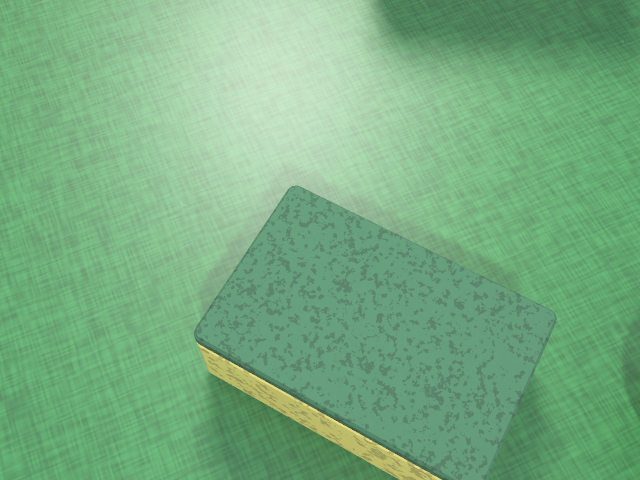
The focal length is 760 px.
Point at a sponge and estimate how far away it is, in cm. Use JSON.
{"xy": [375, 341], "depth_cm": 25.9}
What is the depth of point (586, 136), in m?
0.346
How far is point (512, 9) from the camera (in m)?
0.379
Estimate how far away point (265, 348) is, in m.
0.257
